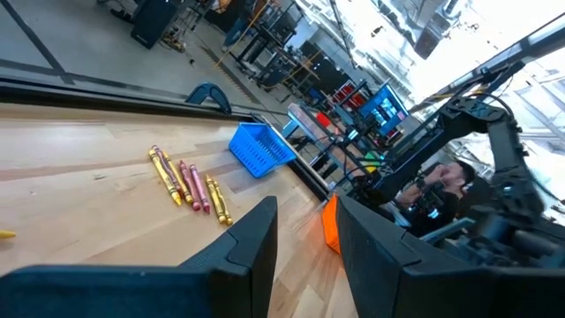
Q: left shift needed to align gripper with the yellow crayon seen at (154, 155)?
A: Yes.
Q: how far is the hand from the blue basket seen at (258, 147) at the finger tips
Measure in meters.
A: About 0.444 meters straight-line.
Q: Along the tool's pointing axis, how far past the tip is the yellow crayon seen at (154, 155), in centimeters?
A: The yellow crayon seen at (154, 155): 26.0 centimeters.
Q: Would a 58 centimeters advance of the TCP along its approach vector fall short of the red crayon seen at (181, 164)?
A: No.
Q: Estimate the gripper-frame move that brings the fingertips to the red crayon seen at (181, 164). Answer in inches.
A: Using the gripper's own axes, the move from the fingertips to the red crayon seen at (181, 164) is 6.3 inches to the left, 3.5 inches down and 11.3 inches forward.
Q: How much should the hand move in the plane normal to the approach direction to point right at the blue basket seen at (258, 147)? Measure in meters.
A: To line the gripper up with the blue basket seen at (258, 147) in its own frame, it should move 0.062 meters to the left and 0.105 meters down.
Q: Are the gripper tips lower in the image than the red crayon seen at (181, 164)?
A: Yes.
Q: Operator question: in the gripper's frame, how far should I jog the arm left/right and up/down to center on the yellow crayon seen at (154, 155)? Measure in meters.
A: The gripper should go 0.184 meters to the left and 0.066 meters down.
